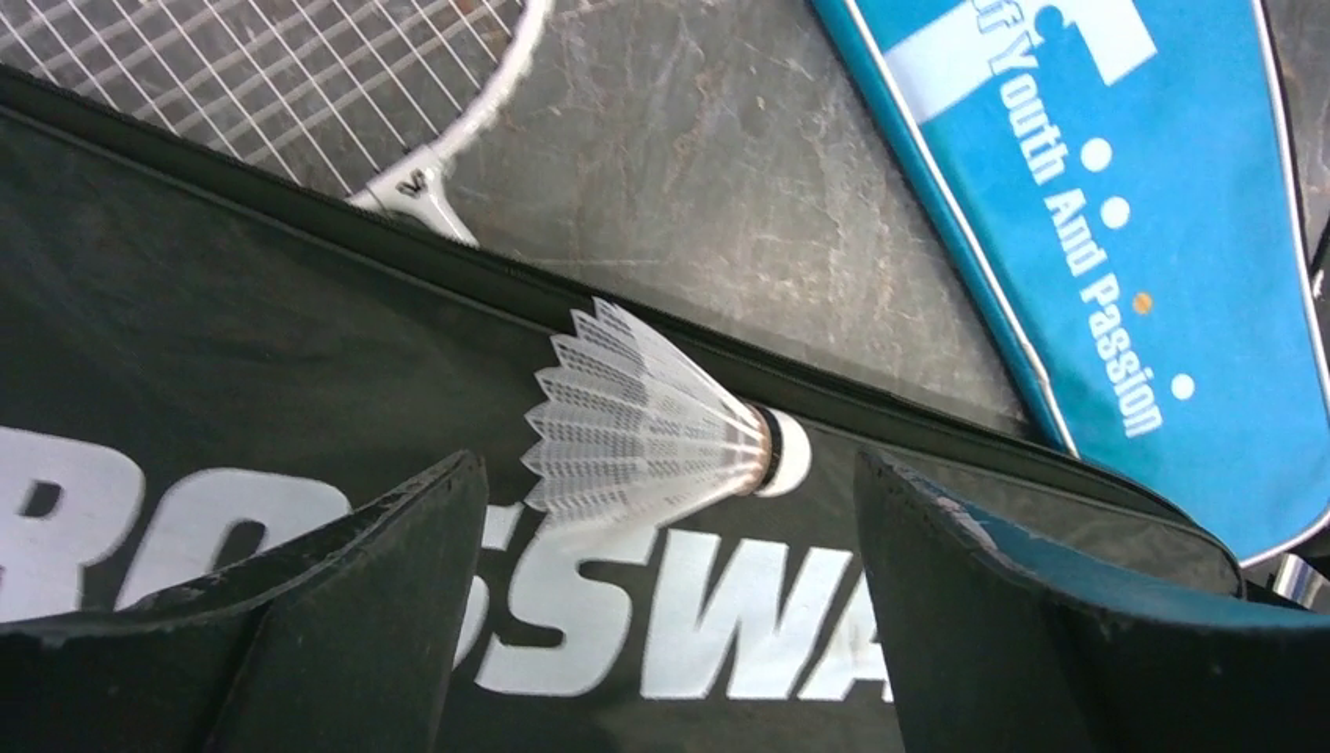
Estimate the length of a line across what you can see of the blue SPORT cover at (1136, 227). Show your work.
Actual span ~ 13.6 cm
Edge pixels: (982, 311), (1289, 146)
Span in pixels = sqrt((1289 - 982)**2 + (311 - 146)**2) = 349 px
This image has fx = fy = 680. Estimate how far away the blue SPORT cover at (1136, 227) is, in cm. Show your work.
Depth = focal length * actual span / span in pixels = 680 * 13.6 / 349 = 26.5 cm
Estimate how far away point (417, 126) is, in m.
0.20
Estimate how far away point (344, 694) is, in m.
0.08
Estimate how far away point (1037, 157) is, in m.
0.26
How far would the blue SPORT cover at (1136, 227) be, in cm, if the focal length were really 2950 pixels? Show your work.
Depth = focal length * actual span / span in pixels = 2950 * 13.6 / 349 = 115.0 cm
